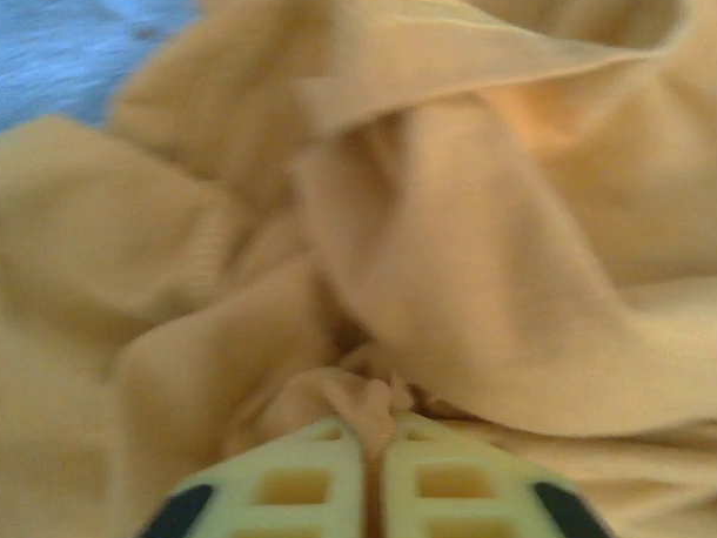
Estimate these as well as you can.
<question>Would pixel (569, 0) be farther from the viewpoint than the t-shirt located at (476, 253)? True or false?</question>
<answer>True.</answer>
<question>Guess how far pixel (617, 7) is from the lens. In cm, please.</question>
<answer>13.7</answer>
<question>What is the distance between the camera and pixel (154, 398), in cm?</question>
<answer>11.6</answer>
